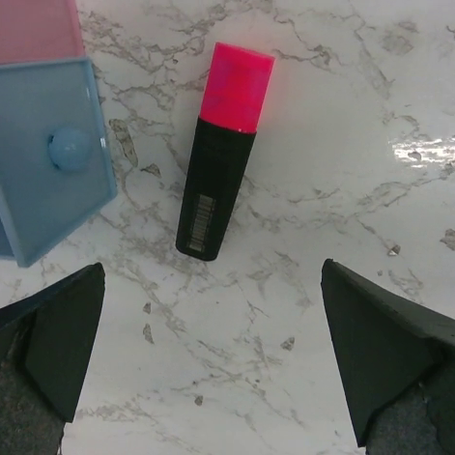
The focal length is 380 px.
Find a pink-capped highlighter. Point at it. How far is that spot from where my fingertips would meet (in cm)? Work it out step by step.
Where the fingertips would meet: at (211, 272), depth ≈ 14.9 cm
Pink-capped highlighter: at (240, 75), depth ≈ 15.7 cm
Forward = object depth − fingertip depth = 15.7 − 14.9 = 0.8 cm
Right of the fingertips ≈ 1.2 cm
Down from the fingertips ≈ -8.0 cm
Straight-line distance = √(forward² + right² + down²) = √(0.8² + 1.2² + (-8.0)²) = 8.1 cm
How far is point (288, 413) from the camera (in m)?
0.25
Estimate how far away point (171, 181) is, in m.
0.20
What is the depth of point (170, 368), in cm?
25.9
